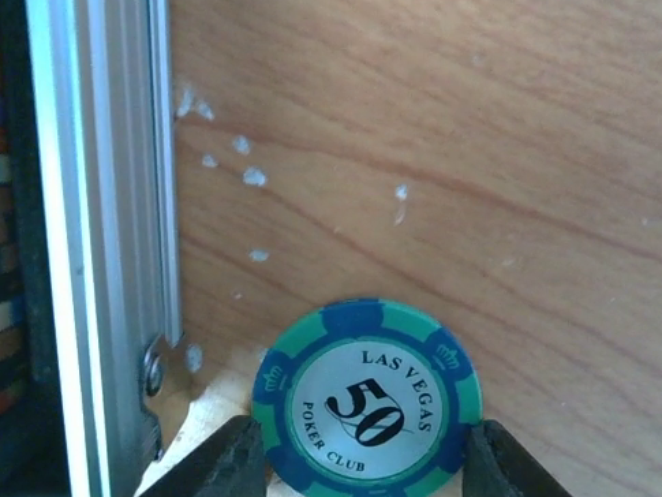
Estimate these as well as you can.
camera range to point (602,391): 9.2 centimeters
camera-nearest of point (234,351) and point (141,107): point (141,107)
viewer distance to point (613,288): 8.8 centimeters
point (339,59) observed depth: 8.4 centimeters
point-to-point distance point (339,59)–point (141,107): 3.1 centimeters
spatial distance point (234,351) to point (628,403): 7.1 centimeters
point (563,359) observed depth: 9.1 centimeters
